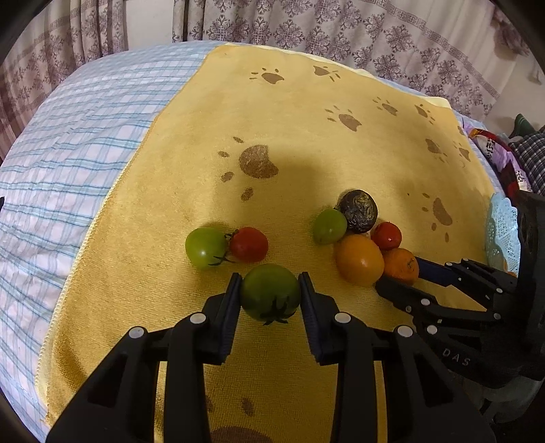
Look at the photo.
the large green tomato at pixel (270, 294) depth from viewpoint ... 10.2cm
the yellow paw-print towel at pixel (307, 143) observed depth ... 22.2cm
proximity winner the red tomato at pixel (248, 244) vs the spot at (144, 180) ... The red tomato at pixel (248, 244)
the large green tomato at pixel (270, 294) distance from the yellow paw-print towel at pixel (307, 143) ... 18.0cm
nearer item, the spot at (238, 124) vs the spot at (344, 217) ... The spot at (344, 217)
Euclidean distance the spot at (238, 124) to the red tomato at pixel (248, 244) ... 15.0cm
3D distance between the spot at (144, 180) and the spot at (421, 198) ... 32.1cm
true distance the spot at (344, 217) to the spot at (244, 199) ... 8.9cm
